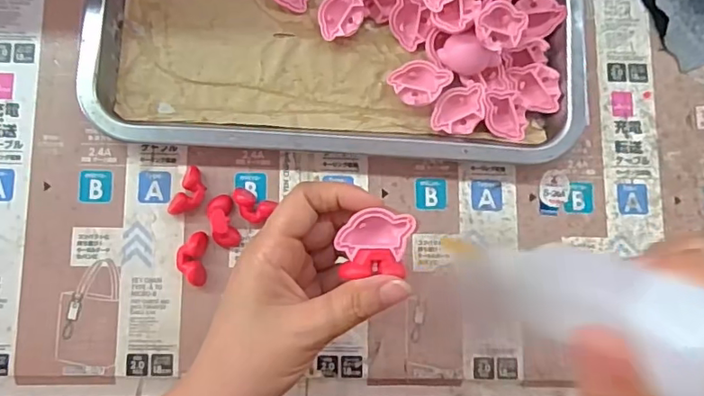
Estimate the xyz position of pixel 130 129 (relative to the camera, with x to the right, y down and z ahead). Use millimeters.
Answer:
(-132, -41, 304)

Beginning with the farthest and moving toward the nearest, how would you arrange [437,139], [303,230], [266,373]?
1. [437,139]
2. [303,230]
3. [266,373]

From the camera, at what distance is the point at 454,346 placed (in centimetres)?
34.9

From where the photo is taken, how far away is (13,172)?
31.0cm

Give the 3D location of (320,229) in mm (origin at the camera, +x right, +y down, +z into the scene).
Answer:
(-17, 15, 272)

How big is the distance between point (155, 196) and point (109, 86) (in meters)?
0.074

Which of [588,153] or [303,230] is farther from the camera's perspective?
[588,153]

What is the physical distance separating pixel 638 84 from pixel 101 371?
0.391m

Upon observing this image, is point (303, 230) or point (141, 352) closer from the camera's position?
point (303, 230)

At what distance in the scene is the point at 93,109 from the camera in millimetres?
301

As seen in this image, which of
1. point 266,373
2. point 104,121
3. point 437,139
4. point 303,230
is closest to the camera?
point 266,373

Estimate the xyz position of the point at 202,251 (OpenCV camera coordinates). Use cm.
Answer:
(-9.2, 3.2, 32.0)

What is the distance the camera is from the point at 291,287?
0.832 feet

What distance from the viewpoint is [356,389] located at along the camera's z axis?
34.1 centimetres

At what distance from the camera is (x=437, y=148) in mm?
339

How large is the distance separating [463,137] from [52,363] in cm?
28.5

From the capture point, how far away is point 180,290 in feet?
1.065

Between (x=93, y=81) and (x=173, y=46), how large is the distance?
0.180 feet

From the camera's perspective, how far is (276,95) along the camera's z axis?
33.9 centimetres

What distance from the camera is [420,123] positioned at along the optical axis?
352 millimetres

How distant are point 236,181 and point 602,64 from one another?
25.8 centimetres

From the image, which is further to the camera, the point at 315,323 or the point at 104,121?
the point at 104,121

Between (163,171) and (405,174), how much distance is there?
0.155 metres
